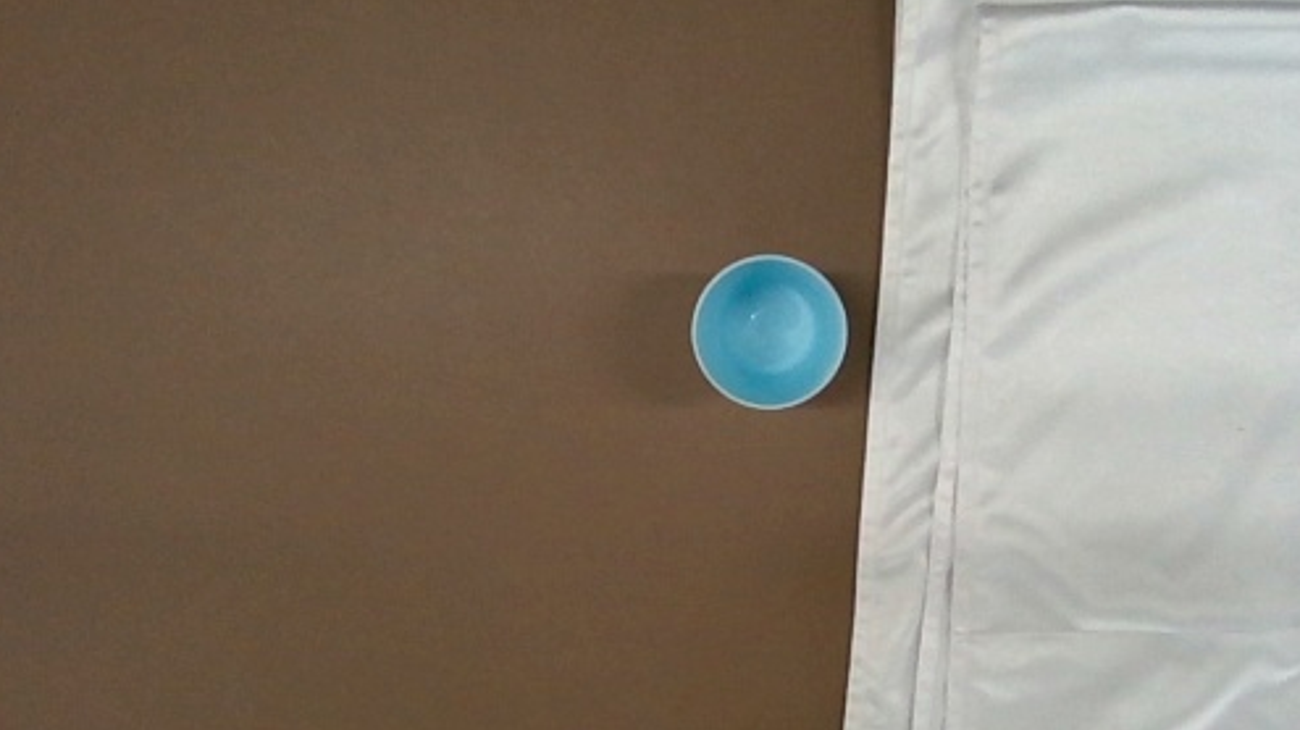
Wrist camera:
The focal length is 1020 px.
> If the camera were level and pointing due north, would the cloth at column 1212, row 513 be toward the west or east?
East.
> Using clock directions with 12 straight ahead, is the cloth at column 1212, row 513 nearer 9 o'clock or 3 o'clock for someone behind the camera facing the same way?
3 o'clock.
